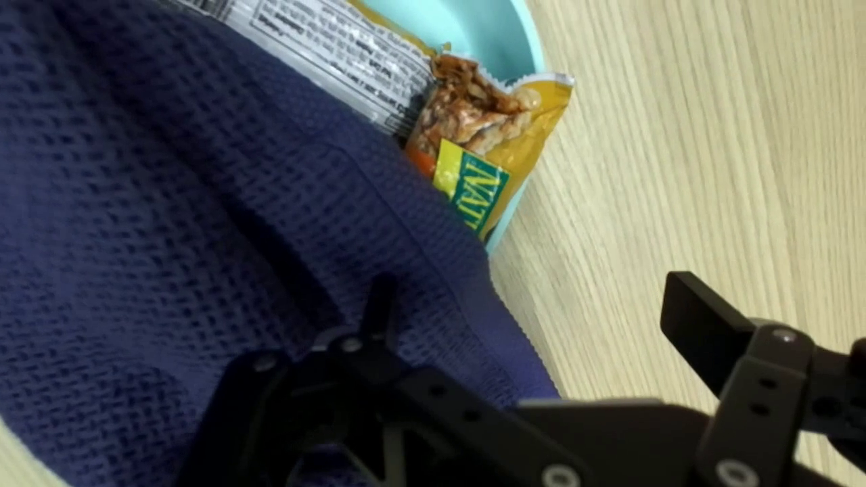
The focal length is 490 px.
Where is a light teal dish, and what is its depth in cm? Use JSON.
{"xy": [488, 31], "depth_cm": 17.8}
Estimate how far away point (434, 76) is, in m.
0.169
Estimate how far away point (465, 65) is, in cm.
16.0
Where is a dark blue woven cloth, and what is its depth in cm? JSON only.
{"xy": [214, 205], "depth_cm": 12.9}
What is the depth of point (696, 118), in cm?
21.2
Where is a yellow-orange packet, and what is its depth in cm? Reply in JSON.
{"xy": [488, 120], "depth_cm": 15.5}
